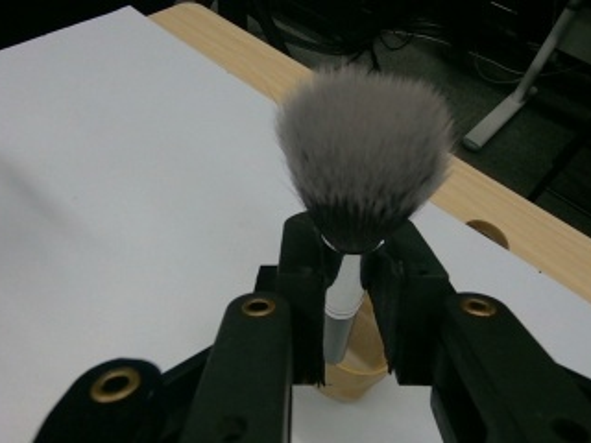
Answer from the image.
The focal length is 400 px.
Depth reading at the brush @ (364, 152)? -> About 6.6 centimetres
What's the z-distance of the surface at (265, 255) from the camera? -> About 34.3 centimetres
Which is nearer in depth, the surface at (82, 290) or the surface at (433, 231)? -> The surface at (82, 290)
